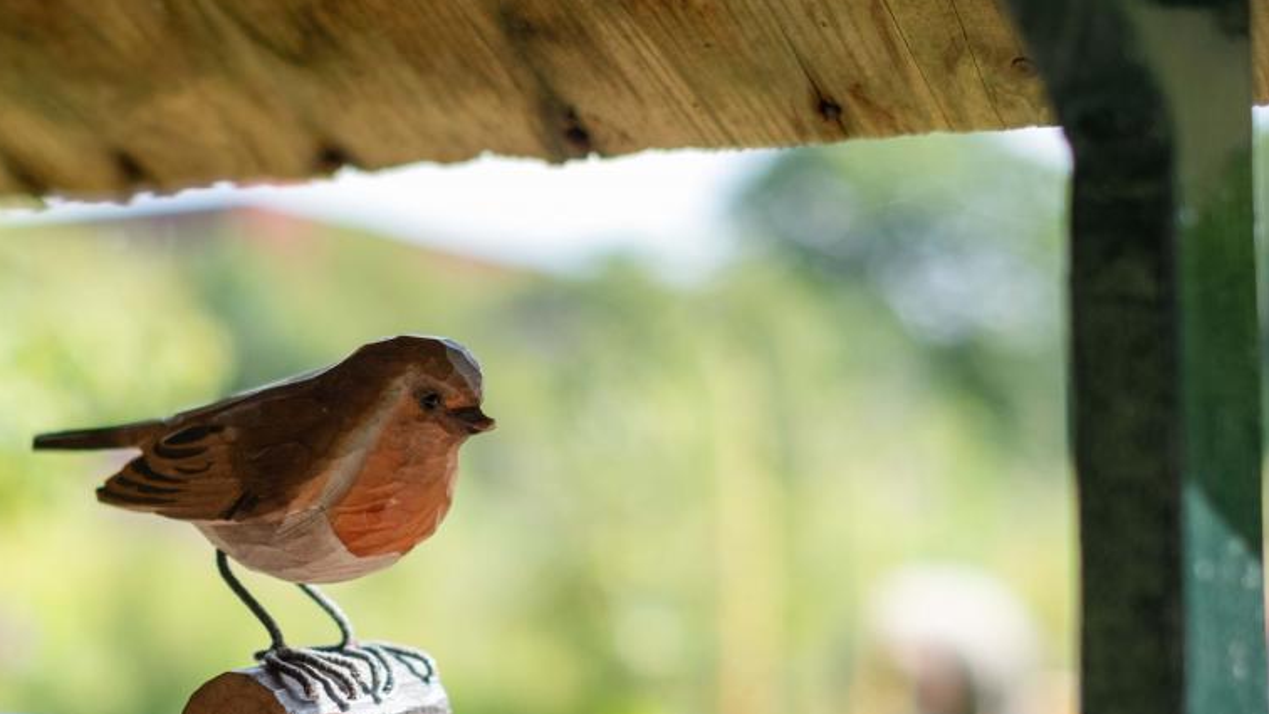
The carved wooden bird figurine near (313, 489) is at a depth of 72 cm.
